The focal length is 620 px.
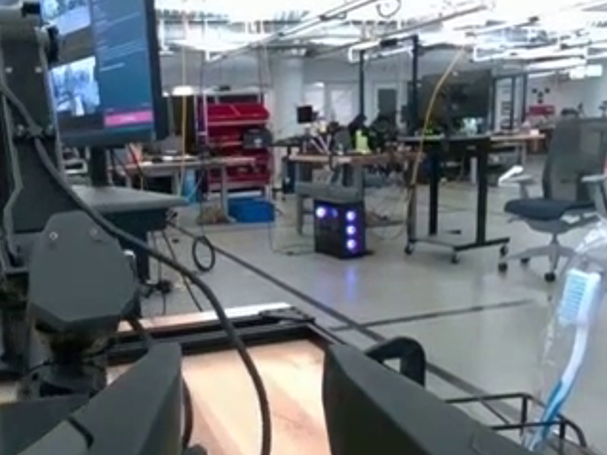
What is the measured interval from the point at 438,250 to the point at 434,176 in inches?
24.04

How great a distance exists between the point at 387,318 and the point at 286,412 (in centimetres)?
304.8

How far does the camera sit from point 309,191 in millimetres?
5563

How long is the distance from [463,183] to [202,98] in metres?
2.744

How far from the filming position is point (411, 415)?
78 mm

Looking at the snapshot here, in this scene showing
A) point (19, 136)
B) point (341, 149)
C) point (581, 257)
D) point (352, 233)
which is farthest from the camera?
point (341, 149)

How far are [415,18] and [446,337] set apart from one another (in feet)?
12.023

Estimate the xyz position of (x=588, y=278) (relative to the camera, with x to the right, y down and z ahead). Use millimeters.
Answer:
(155, 29, 372)

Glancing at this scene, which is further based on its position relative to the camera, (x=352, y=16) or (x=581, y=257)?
(x=352, y=16)

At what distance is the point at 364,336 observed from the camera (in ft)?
10.752

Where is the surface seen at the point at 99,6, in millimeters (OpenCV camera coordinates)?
(-364, -396, 1083)

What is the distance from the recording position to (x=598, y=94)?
20.876ft

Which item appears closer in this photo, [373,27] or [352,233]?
[352,233]

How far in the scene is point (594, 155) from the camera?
4406 millimetres

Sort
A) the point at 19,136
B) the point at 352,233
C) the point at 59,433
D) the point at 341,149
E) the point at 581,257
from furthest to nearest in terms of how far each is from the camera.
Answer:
the point at 341,149 > the point at 352,233 > the point at 19,136 > the point at 581,257 > the point at 59,433

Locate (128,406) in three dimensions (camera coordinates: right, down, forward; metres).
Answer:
(-0.022, 0.023, 0.076)

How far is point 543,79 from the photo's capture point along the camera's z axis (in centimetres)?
627.8

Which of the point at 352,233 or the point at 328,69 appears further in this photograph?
the point at 328,69

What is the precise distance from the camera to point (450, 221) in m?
5.749

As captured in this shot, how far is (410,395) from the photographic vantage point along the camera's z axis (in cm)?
8.4

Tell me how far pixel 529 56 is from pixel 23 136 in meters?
6.359

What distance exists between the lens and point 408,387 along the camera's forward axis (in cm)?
8.8

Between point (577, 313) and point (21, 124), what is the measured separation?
15.60 inches
